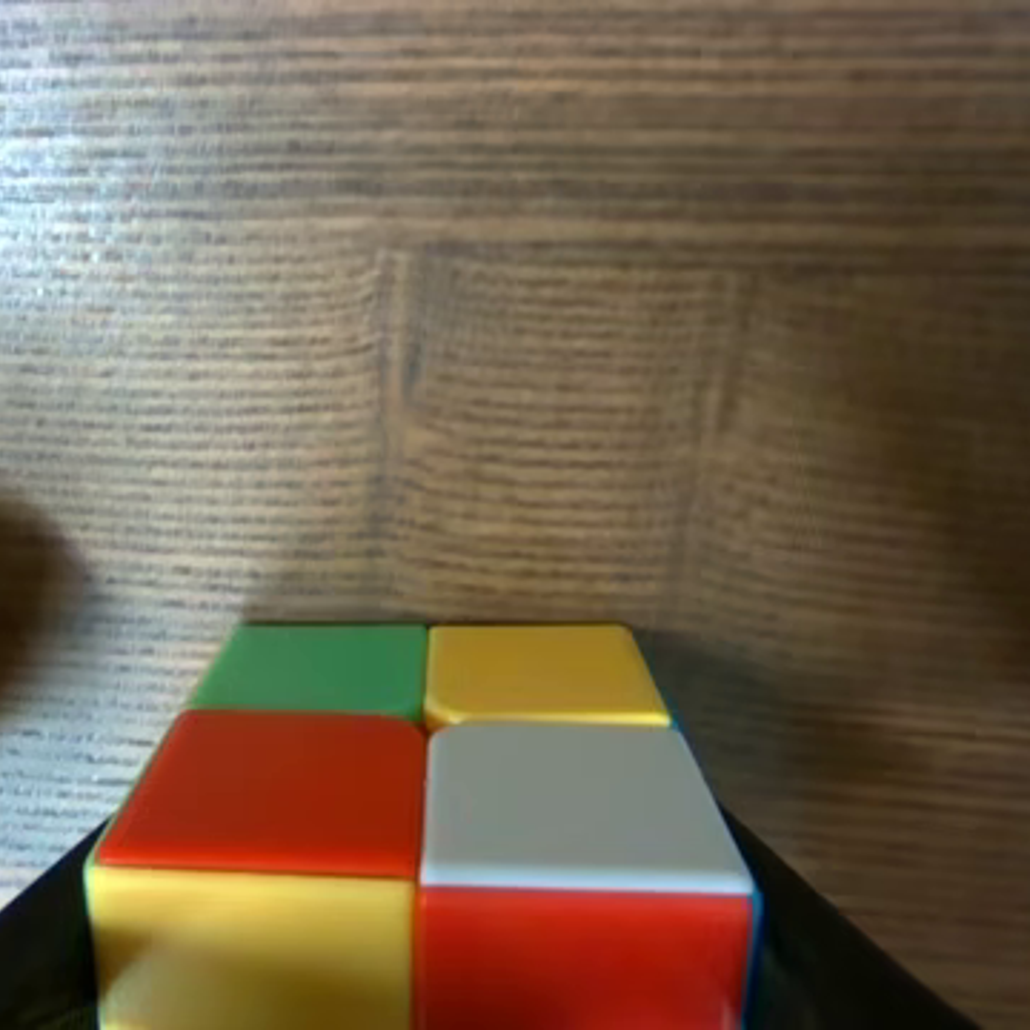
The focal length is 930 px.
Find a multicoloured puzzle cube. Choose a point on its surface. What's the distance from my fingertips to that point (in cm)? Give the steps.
Where the fingertips would meet: at (420, 846), depth: about 9.5 cm
Multicoloured puzzle cube: at (416, 845), depth: about 7.0 cm
Forward = object depth - fingertip depth = 7.0 - 9.5 = -2.5 cm
Right of the fingertips: about 0.0 cm
Down from the fingertips: about -0.9 cm
Distance = sqrt(forward^2 + right^2 + down^2) = sqrt((-2.5)^2 + 0.0^2 + (-0.9)^2) = 2.7 cm
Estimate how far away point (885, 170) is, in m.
0.10
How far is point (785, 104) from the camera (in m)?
0.10
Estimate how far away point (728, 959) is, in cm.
6.8
